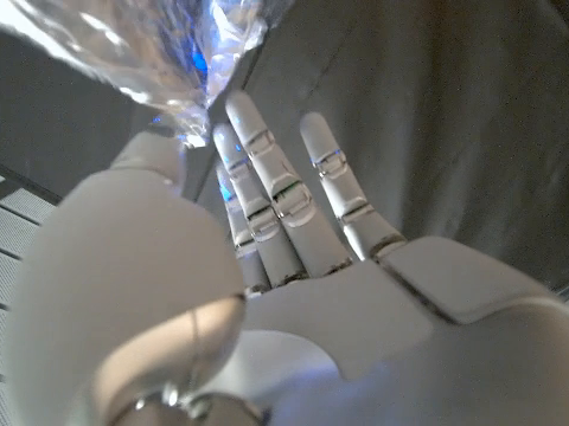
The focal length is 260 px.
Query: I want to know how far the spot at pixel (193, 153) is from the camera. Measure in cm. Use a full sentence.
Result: From where the picture was taken, the spot at pixel (193, 153) is about 50.0 centimetres away.
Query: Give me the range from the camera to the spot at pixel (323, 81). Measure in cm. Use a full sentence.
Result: Seen from the camera, the spot at pixel (323, 81) lies at a depth of 45.0 centimetres.
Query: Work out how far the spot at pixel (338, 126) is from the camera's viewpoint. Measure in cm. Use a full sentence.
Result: The range from the camera to the spot at pixel (338, 126) is 48.0 centimetres.
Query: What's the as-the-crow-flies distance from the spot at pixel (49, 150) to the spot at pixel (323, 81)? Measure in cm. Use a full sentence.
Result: The estimated distance from the spot at pixel (323, 81) to the spot at pixel (49, 150) is 55.9 centimetres.
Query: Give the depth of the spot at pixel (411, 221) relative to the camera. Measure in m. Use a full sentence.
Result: In this image, the depth of the spot at pixel (411, 221) is roughly 0.554 metres.
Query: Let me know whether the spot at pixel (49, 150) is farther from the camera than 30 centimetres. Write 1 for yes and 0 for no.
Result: 1
